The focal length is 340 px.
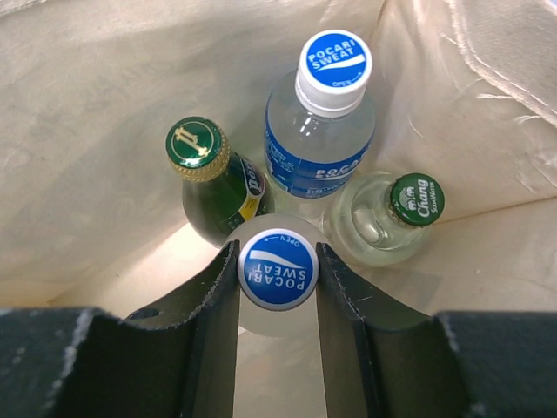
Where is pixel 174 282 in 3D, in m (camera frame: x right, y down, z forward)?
(-0.101, 0.067, 0.316)

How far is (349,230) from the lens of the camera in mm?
216

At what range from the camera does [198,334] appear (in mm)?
68

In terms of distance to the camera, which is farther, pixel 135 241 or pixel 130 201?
pixel 135 241

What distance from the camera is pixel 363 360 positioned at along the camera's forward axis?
2.45 inches

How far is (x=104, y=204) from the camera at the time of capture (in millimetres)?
222

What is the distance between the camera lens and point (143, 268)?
0.32 m

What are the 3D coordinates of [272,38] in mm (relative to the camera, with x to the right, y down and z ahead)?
(-5, -83, 163)

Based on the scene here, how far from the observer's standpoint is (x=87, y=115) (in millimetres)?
160

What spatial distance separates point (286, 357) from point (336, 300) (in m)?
0.21

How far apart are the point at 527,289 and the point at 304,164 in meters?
0.11

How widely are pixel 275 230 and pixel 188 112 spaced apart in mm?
111

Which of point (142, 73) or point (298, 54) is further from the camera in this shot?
point (298, 54)

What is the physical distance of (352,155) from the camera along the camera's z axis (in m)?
0.18

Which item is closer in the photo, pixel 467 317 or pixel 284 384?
pixel 467 317

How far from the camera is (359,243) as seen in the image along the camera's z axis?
0.21 meters

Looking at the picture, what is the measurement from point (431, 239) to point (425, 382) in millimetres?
177
